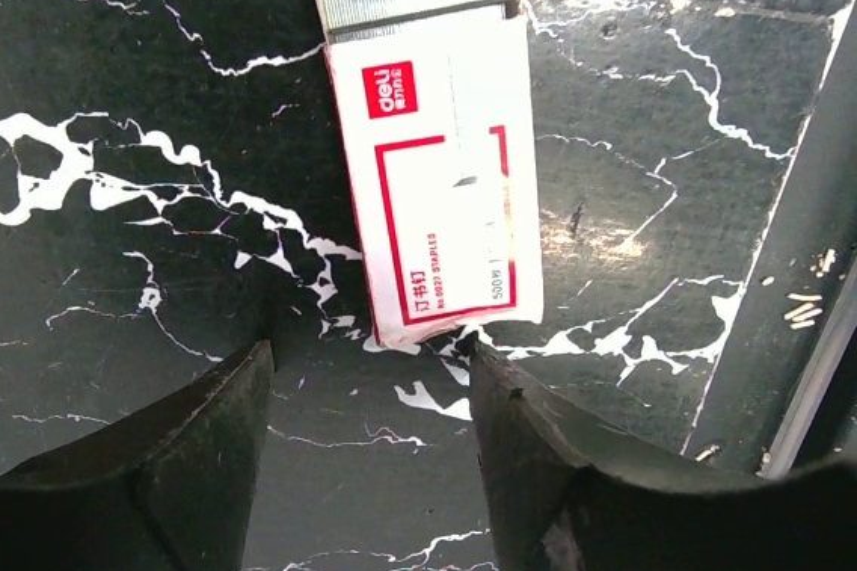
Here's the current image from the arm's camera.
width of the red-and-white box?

About 3.9 centimetres.

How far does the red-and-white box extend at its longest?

Around 6.4 centimetres, longest side.

